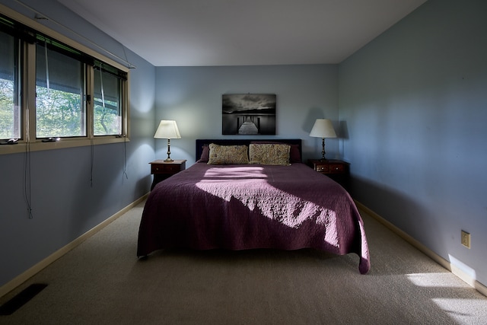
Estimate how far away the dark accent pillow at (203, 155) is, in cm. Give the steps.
Edges: (208, 144), (200, 162)
Actual size ~ 32.8 cm
Apparent size = sqrt((208 - 200)**2 + (162 - 144)**2) = 20 px
Focal length ~ 260 px
Depth = focal length * actual size / apparent size = 260 * 32.8 / 20 = 426.4 cm
